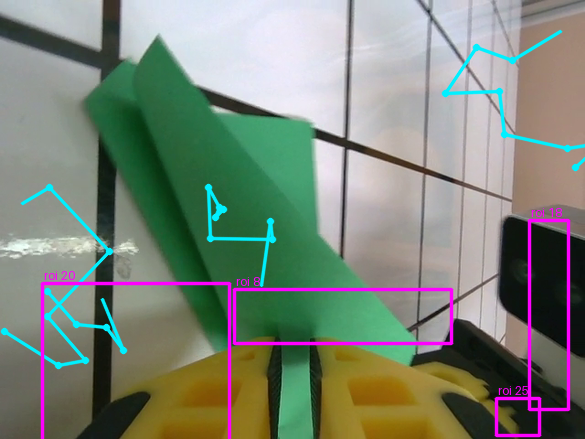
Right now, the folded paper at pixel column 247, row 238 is 3.3 cm from the gripper tips.
